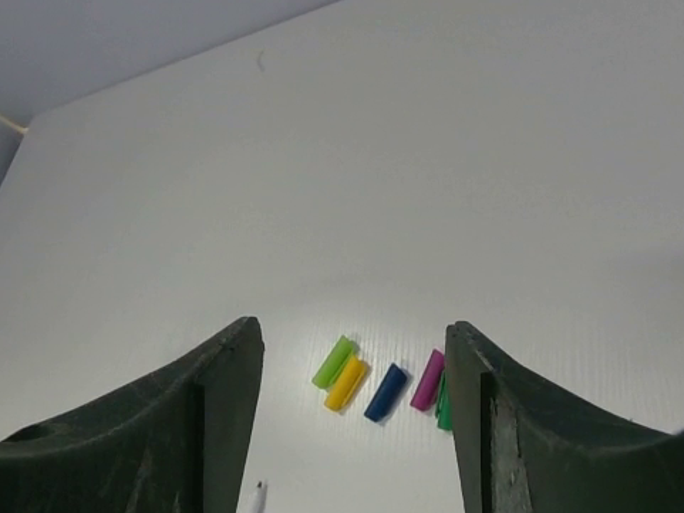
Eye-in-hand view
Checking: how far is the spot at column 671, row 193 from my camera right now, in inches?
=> 13.7 in from the camera.
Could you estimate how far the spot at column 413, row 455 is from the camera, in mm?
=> Depth: 362 mm.
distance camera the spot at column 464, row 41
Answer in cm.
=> 50.4 cm or so.
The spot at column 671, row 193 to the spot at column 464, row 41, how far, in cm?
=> That's roughly 24.2 cm.
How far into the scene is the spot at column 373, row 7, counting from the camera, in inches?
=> Depth: 23.4 in.
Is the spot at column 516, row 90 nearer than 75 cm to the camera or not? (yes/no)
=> yes
